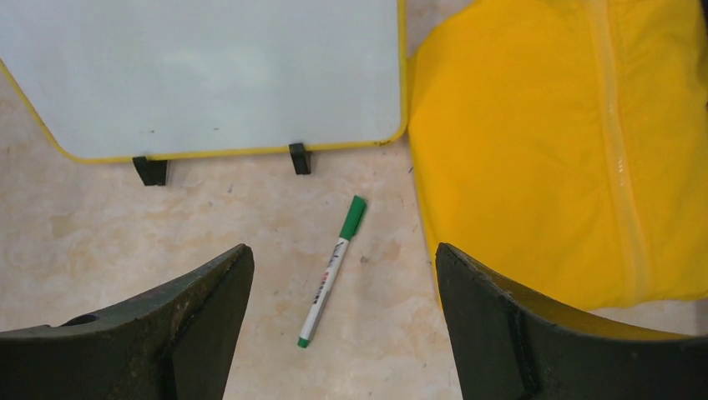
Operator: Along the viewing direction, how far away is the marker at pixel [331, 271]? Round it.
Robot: 32 centimeters.
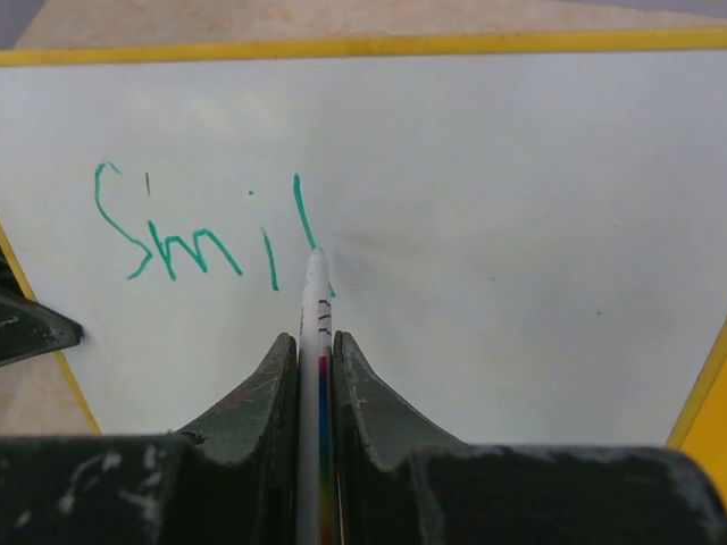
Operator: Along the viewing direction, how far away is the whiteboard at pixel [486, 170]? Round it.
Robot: 19 centimeters.
